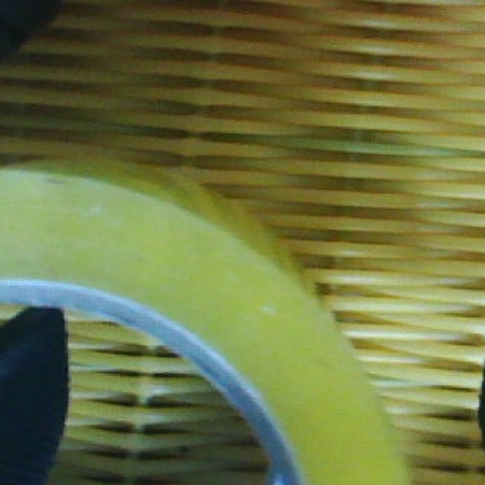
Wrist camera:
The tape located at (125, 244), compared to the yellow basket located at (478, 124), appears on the left side in the image.
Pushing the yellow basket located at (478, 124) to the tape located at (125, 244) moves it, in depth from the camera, closer
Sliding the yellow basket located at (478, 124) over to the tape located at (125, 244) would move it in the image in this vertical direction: down.
